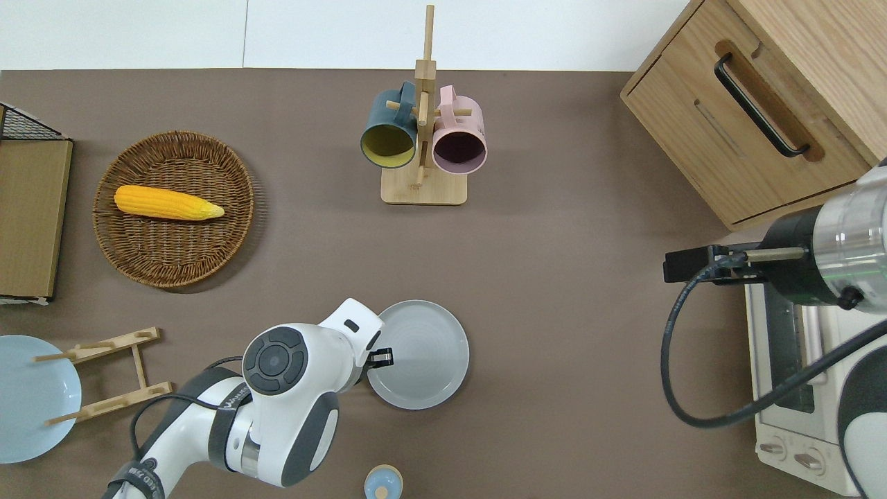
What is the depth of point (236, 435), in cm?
51.0
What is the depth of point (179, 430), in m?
0.508
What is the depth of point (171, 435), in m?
0.502
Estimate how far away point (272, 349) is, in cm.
49.7
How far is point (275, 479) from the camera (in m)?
0.506
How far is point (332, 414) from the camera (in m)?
0.546
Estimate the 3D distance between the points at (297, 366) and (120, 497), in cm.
18.8
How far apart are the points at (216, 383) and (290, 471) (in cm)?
13.3
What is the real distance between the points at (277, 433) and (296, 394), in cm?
4.8
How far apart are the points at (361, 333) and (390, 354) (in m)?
0.126
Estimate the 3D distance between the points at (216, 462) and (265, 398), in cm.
11.3
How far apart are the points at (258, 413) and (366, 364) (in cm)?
21.1
